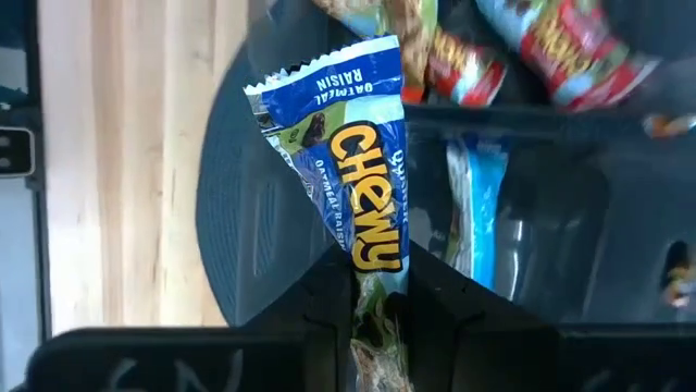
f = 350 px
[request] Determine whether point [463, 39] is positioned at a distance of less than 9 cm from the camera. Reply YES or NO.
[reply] NO
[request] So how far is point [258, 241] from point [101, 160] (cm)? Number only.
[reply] 21.4
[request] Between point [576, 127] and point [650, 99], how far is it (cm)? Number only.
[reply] 4.3
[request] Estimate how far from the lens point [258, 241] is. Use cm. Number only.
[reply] 19.6
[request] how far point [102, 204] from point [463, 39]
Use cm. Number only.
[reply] 32.7
